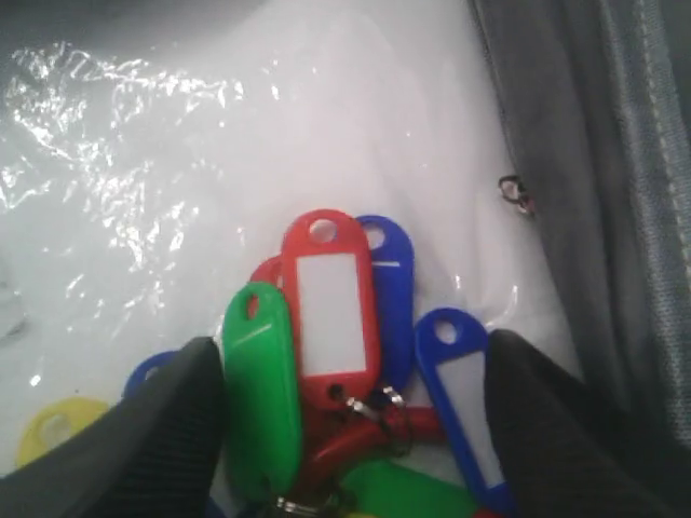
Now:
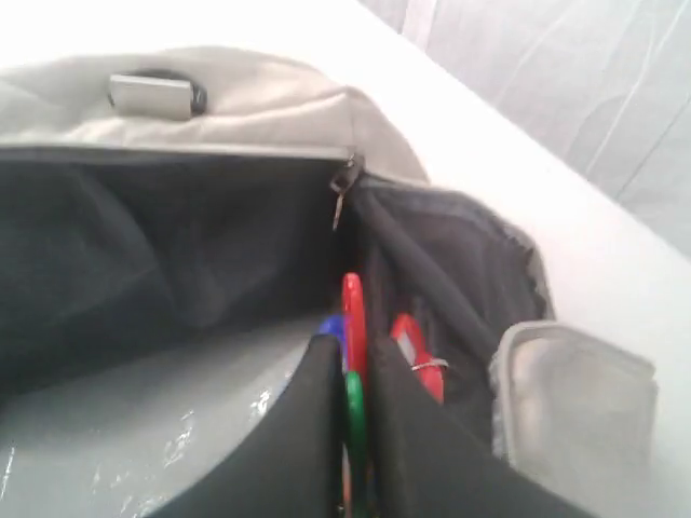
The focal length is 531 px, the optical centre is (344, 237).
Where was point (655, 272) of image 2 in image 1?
out of view
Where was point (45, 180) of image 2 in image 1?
out of view
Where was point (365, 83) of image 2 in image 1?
out of view
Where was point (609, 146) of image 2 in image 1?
out of view
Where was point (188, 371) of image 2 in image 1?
out of view
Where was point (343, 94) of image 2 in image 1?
out of view
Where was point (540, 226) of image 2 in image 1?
out of view
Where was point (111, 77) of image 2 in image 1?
out of view
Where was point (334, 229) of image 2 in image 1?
out of view
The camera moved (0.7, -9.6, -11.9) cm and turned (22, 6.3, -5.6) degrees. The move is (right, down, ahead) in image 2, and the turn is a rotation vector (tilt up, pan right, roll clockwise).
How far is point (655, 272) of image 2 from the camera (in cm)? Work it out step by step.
Same point in image 1: out of view, so can't triangulate
Depth by eye ≈ 52.9 cm
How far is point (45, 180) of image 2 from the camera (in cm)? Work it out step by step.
Same point in image 1: out of view, so can't triangulate
Depth by eye ≈ 23.9 cm
